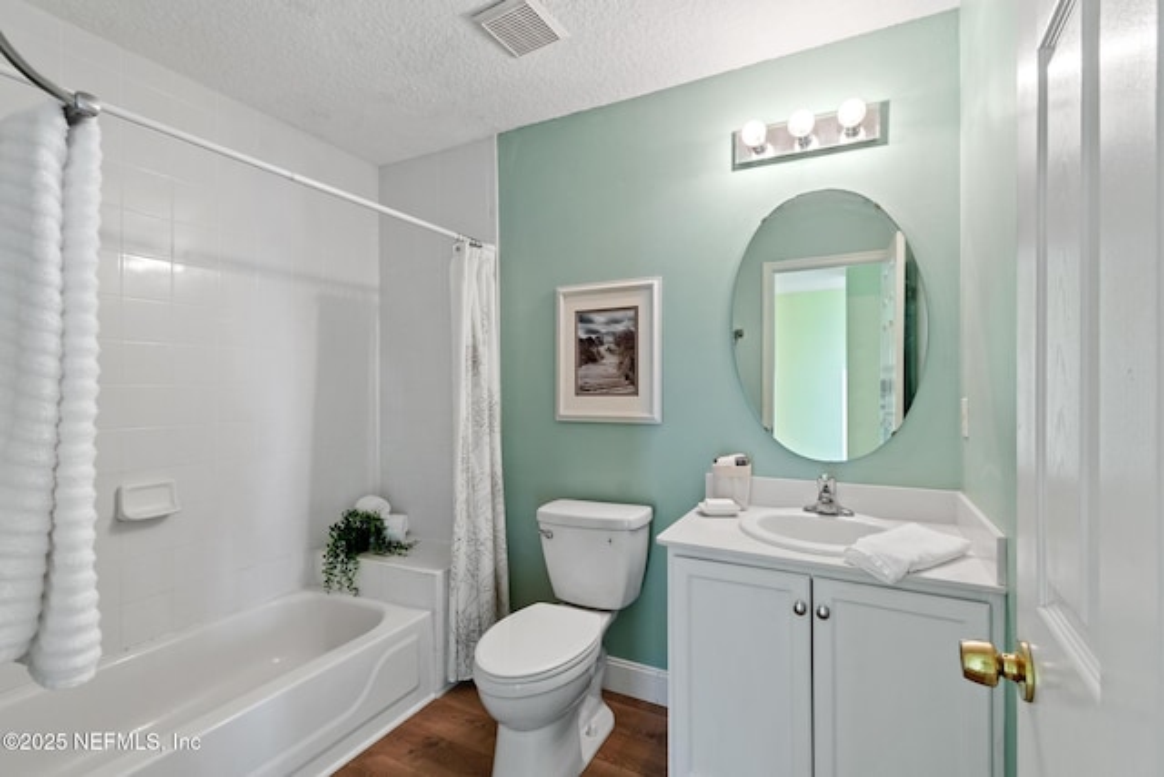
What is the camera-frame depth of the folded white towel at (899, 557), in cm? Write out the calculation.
Opposite edges: (844, 554), (969, 543)
Physical size across the line of sight ≈ 31.0 cm
Apparent size = √((969 - 844)² + (554 - 543)²) = 125 px
Focal length ≈ 530 px
Distance from the camera = focal length · physical size / apparent size = 530 · 31.0 / 125 = 131.4 cm
